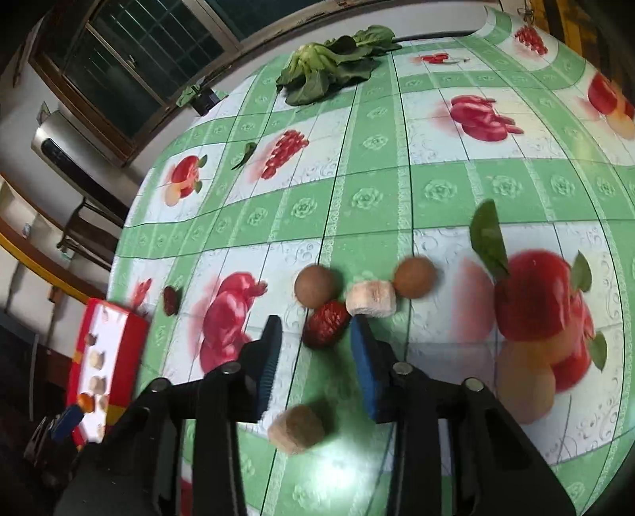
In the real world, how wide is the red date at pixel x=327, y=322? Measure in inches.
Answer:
Maybe 0.8 inches.
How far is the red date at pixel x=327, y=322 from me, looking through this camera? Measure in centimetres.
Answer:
About 12.1 centimetres from the camera.
